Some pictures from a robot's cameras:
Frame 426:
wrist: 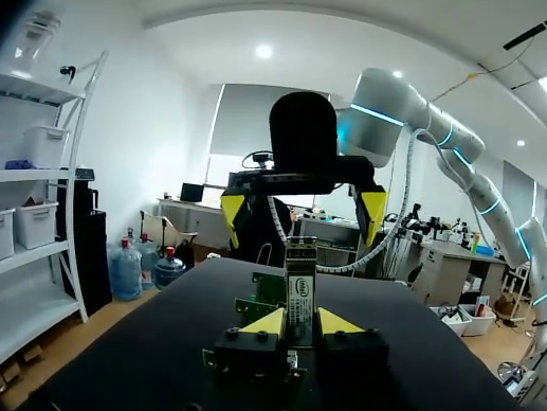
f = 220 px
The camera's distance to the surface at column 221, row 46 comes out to 2.048 m.
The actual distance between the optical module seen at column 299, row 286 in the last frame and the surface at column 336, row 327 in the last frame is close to 0.026 m.
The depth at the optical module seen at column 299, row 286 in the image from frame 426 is 0.097 m.
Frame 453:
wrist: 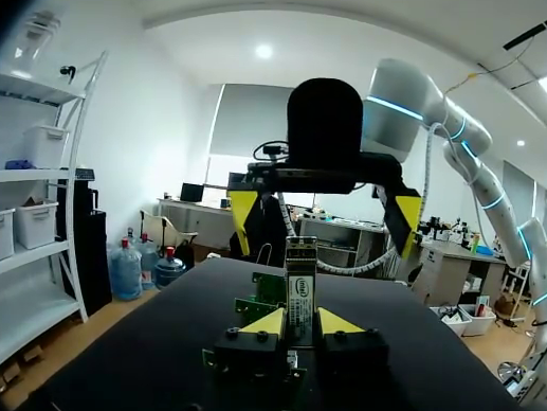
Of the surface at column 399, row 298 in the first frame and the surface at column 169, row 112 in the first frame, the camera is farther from the surface at column 169, row 112 in the first frame.
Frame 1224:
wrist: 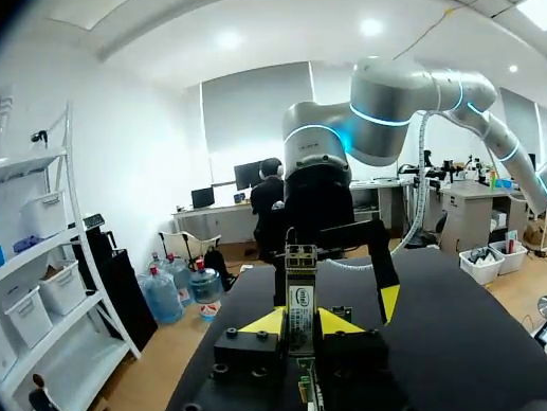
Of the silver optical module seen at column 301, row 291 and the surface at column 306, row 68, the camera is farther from the surface at column 306, row 68.
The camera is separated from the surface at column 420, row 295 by 0.411 m.
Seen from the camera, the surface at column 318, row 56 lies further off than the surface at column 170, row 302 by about 0.935 m.
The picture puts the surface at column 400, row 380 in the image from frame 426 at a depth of 0.215 m.
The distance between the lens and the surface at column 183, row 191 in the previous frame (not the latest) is 2.679 m.
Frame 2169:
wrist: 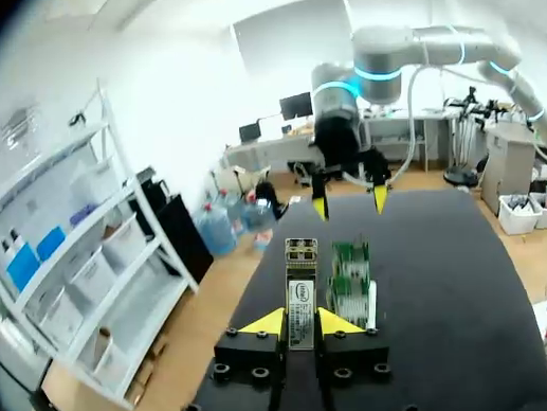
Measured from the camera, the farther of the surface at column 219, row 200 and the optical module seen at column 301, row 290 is the surface at column 219, row 200.
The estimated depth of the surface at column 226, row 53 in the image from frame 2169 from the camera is 2.815 m.
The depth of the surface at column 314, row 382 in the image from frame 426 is 0.231 m.
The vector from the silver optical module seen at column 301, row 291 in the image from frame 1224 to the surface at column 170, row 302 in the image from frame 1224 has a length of 1.872 m.
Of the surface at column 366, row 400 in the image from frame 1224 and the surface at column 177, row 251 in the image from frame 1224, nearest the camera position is the surface at column 366, row 400 in the image from frame 1224.
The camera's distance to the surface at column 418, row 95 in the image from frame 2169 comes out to 2.146 m.
